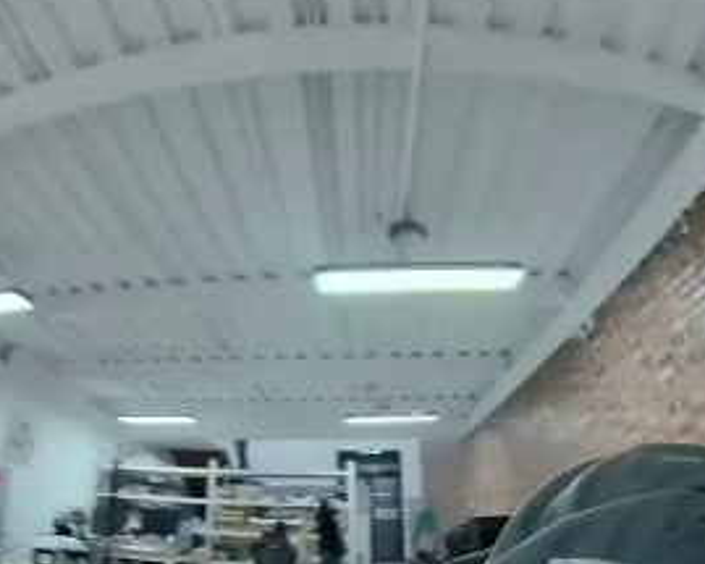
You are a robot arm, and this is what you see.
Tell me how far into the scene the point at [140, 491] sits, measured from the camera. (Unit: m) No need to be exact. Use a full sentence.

The picture puts the point at [140, 491] at a depth of 4.5 meters.

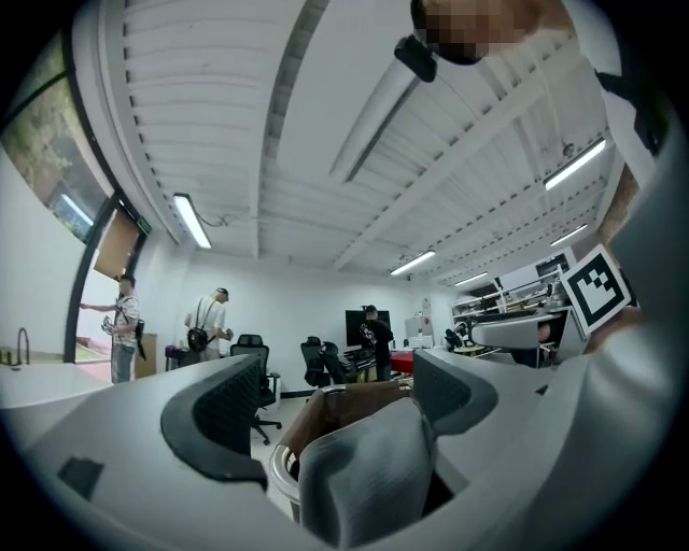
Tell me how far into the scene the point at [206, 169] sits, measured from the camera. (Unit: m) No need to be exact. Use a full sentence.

The picture puts the point at [206, 169] at a depth of 1.4 meters.

